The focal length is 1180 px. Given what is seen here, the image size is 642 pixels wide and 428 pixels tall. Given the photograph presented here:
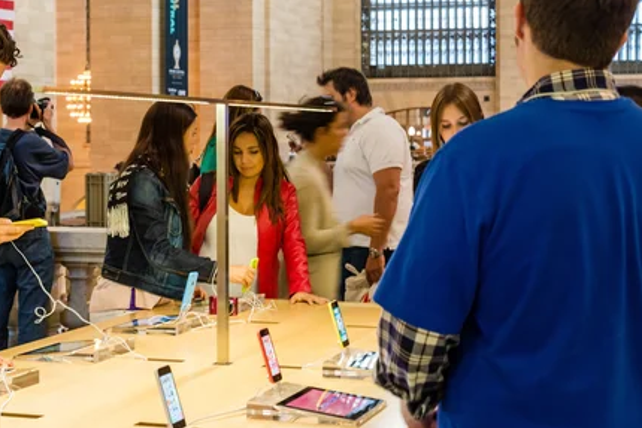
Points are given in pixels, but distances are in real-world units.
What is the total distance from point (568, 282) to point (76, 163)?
694 inches

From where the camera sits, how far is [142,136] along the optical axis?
4119mm

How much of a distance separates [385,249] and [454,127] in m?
1.07

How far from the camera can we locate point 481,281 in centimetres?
180

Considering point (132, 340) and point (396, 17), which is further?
point (396, 17)

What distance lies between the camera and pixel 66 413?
2638 millimetres

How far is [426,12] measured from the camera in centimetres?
2775

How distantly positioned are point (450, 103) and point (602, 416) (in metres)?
3.33

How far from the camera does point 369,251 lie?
19.3ft

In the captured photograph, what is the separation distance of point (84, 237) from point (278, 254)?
2.26 meters

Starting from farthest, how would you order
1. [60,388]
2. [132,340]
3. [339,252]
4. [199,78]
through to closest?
[199,78] → [339,252] → [132,340] → [60,388]

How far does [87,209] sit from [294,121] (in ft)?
13.1

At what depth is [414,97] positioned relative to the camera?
88.1 ft

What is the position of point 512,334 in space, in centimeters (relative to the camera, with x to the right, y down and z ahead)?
(29, 18, 179)

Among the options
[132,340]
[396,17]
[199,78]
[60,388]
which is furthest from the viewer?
[396,17]

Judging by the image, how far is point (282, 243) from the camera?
4.65m

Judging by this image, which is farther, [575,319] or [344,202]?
[344,202]

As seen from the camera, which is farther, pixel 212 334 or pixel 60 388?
pixel 212 334

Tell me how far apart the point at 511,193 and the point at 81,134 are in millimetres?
17594

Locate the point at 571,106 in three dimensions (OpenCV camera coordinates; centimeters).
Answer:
(38, -16, 180)

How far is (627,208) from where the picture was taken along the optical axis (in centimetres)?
180

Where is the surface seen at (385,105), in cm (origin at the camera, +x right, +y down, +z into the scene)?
(148, -250, 2710)

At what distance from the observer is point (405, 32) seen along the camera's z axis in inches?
1079
